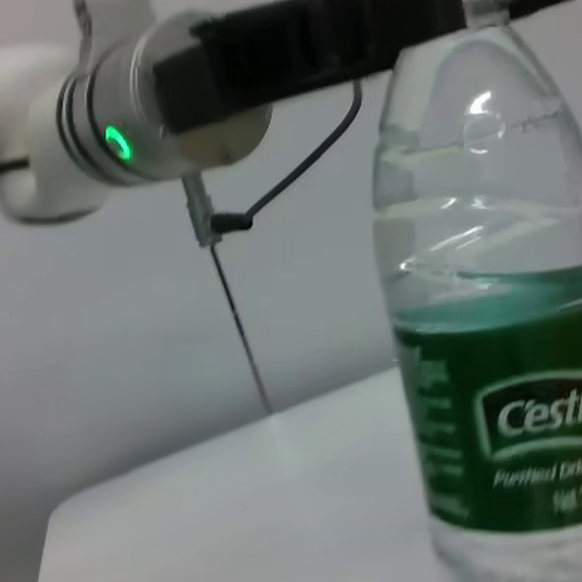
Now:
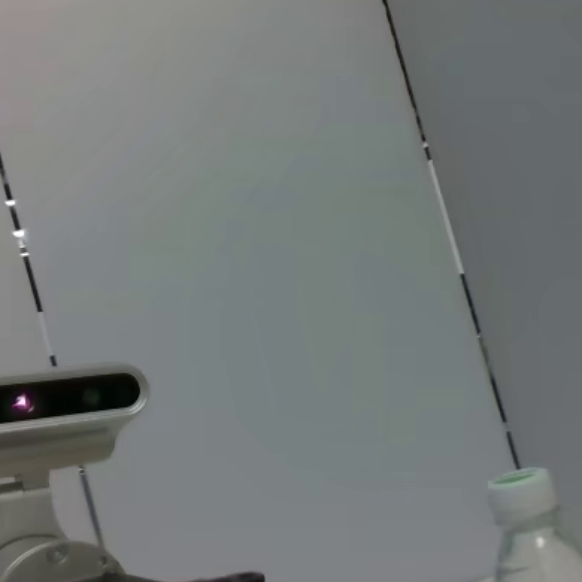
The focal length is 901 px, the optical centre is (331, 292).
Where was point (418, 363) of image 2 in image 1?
[561, 41]
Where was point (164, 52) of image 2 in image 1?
out of view
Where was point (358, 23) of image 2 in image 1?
out of view
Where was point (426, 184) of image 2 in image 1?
out of view
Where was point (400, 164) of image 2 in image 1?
out of view
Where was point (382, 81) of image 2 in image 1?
out of view
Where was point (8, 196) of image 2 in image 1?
out of view
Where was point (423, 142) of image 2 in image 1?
out of view
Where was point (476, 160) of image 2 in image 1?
out of view
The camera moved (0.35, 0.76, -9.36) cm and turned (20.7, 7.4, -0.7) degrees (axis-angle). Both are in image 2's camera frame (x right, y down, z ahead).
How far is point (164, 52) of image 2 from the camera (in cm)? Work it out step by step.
In image 1: out of view, so can't triangulate
Depth ≈ 86.0 cm
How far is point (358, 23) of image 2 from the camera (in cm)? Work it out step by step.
In image 1: out of view, so can't triangulate
Depth ≈ 92.0 cm
